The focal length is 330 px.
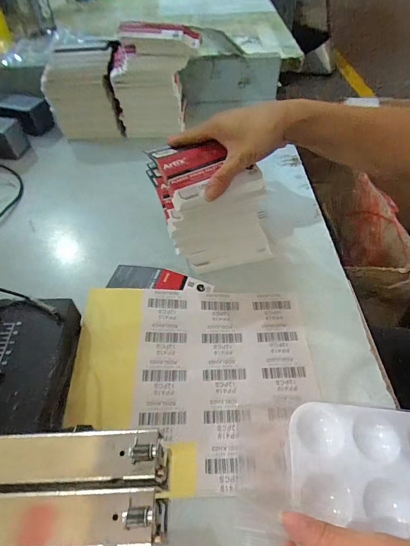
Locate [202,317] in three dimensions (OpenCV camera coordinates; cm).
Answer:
(-0.3, 5.0, 37.4)

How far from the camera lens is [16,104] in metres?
0.621

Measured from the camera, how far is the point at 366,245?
684mm

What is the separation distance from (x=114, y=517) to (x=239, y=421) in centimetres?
15.6

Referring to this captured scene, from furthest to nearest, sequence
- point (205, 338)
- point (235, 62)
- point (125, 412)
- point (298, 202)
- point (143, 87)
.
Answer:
point (235, 62), point (143, 87), point (298, 202), point (205, 338), point (125, 412)

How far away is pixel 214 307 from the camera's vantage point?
0.383 metres

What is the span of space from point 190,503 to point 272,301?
8.40 inches

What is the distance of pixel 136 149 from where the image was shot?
0.594 meters

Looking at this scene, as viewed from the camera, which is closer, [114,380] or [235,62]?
[114,380]

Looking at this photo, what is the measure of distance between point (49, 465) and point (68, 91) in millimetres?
574

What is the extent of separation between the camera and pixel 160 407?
1.037ft

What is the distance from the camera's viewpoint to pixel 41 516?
17.6 centimetres

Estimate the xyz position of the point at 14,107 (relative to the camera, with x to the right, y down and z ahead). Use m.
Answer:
(-0.354, -0.307, 0.616)

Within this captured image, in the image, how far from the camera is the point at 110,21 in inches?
37.27

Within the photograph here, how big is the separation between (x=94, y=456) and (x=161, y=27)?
616 mm

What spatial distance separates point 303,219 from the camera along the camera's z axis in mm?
475

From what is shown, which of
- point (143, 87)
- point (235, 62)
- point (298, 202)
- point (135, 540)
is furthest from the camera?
point (235, 62)

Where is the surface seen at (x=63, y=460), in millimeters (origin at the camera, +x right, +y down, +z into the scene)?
(-81, 108, 192)

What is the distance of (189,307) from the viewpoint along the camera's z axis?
1.243ft

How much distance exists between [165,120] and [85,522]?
0.592m

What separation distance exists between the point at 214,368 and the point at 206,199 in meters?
0.175

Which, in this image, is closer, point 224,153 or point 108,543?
point 108,543

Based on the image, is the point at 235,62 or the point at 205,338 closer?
the point at 205,338
